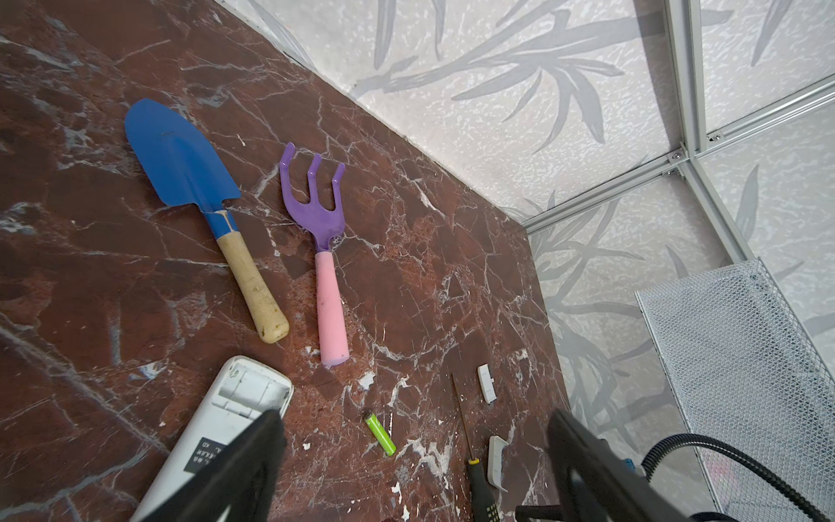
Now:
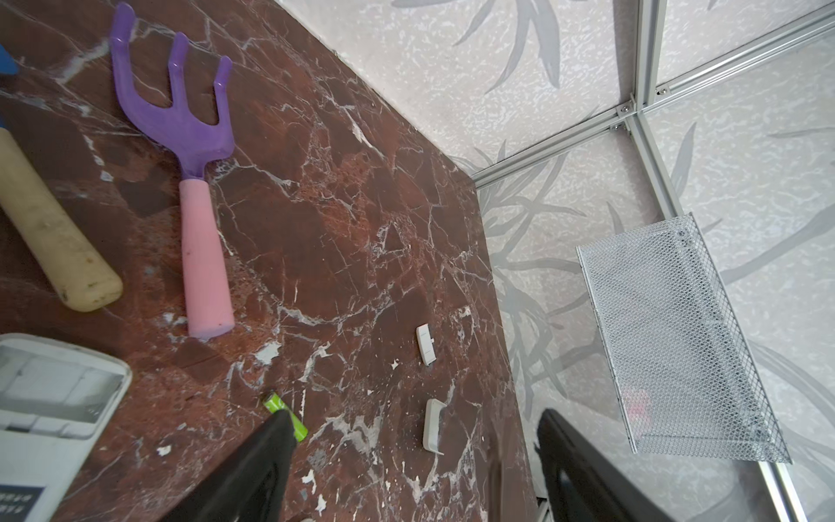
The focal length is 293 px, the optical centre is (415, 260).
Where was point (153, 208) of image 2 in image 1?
[300, 272]
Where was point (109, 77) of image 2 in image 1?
[278, 188]
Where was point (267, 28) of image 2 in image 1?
[361, 133]
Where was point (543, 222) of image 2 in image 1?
[599, 266]
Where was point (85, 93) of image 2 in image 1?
[267, 201]
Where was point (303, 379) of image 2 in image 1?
[390, 404]
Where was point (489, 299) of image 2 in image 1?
[546, 342]
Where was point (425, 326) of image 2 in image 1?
[486, 367]
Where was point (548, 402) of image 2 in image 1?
[617, 456]
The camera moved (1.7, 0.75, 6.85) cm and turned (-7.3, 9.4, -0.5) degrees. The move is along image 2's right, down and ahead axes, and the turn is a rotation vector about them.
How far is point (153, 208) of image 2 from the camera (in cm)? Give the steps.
In image 1: (300, 272)
Lens distortion: small
With the camera's turn undone = (300, 272) rotated by (7.3, -9.4, 0.5) degrees = (240, 233)
Parallax in x = 240 - 153 = 87 px
Pixels from centre = 240 - 415 = -175 px
Depth = (focal length * move right - pixels from centre * move ahead) / parallax = (293 * 1.7 - (-175) * 6.85) / 87 = (498.1 - (-1198.75)) / 87 = 1696.85 / 87 = 19.5 cm
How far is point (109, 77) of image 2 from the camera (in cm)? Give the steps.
In image 1: (278, 188)
Lens distortion: small, but non-square pixels can throw off triangulation
Depth by eye: about 19.5 cm
